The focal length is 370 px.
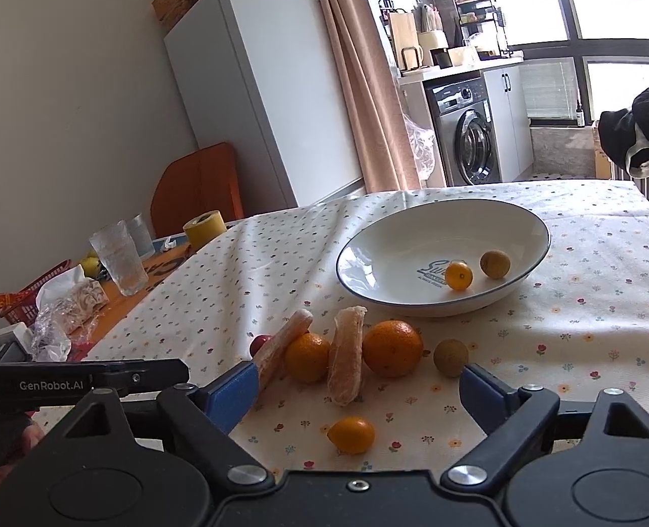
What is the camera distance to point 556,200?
42.6 cm

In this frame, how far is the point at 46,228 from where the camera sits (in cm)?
111.3

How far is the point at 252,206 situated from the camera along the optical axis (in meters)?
1.349

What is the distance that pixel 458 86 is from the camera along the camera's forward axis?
1689 mm

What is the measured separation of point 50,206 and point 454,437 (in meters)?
1.472

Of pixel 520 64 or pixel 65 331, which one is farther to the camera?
pixel 520 64

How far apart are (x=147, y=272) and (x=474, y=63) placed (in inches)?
78.53

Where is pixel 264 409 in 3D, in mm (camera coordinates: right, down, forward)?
(-48, 112, 273)

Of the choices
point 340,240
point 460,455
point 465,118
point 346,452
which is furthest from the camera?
point 465,118

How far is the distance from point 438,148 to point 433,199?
1.245 metres

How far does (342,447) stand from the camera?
208 mm

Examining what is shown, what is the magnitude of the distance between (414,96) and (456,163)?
41.1 centimetres

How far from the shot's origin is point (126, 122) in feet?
4.149

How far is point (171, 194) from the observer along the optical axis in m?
1.357

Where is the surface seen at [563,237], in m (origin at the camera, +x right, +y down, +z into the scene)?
(0.253, -0.030, 0.341)

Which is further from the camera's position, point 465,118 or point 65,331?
point 465,118

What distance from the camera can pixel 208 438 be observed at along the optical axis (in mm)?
68

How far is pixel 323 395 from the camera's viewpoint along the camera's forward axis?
266 millimetres

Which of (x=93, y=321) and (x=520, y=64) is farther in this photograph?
(x=520, y=64)

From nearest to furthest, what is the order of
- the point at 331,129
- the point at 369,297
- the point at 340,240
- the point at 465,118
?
1. the point at 369,297
2. the point at 340,240
3. the point at 331,129
4. the point at 465,118

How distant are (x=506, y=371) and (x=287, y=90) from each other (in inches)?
43.86

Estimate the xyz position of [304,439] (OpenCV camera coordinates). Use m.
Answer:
(-0.016, 0.119, 0.234)

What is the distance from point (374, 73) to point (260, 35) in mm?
458
